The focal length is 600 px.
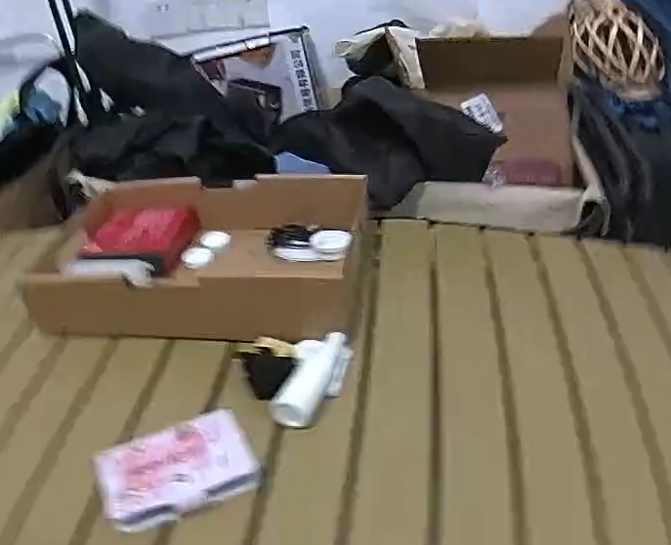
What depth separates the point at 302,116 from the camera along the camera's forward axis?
985 millimetres

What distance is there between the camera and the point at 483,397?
1.496ft

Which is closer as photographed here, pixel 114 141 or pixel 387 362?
pixel 387 362

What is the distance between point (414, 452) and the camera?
41.0cm

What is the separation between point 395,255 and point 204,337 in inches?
8.91

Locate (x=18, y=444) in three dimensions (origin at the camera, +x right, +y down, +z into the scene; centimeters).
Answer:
(-25.7, 13.1, 42.4)

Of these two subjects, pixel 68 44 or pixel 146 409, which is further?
pixel 68 44

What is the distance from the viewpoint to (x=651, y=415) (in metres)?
0.434

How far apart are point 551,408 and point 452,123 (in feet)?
1.182

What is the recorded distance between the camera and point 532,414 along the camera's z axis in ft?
1.439

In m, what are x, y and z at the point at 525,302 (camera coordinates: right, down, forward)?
(0.184, 0.022, 0.563)

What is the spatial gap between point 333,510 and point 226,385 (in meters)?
0.152

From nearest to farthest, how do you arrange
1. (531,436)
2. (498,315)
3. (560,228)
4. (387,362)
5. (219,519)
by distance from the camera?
(219,519) < (531,436) < (387,362) < (498,315) < (560,228)

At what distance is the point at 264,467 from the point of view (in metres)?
0.402

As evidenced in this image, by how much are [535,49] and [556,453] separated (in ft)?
1.816

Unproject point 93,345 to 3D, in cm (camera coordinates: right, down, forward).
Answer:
(-22.7, 6.3, 53.3)

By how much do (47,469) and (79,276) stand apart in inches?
7.05

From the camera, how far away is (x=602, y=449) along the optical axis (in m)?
0.405

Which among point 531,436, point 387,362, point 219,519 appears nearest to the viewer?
point 219,519

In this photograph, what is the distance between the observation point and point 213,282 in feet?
1.601

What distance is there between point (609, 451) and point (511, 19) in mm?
900

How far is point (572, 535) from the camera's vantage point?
1.129ft

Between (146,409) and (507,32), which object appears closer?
(146,409)
